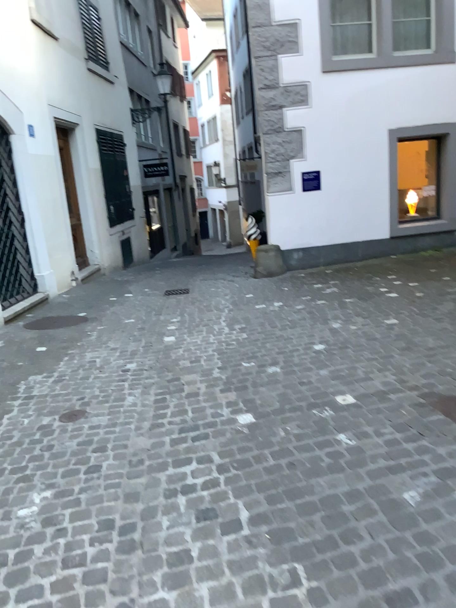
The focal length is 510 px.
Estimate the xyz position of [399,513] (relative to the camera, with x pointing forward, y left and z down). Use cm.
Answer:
(190, -65, 81)

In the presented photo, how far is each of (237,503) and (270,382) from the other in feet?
4.25

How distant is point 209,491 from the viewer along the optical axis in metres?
2.24

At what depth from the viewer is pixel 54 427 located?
9.95ft

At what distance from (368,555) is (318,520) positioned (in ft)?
0.83

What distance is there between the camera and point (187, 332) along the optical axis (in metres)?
4.84

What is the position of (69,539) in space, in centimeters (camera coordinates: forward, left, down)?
(202, 63, 96)

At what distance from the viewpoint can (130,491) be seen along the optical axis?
91.2 inches

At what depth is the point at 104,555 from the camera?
1.91 m

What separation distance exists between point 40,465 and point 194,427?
2.73ft

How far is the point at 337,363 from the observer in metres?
3.52

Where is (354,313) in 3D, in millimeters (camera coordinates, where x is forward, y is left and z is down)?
(4703, -1178, 150)

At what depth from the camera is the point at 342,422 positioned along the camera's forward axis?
2.66 metres

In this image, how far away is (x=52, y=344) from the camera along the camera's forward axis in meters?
4.79

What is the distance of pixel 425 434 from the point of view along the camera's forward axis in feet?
7.98

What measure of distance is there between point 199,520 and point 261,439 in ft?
2.16

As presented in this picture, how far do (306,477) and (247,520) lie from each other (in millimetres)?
359

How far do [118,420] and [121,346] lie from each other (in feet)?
5.15
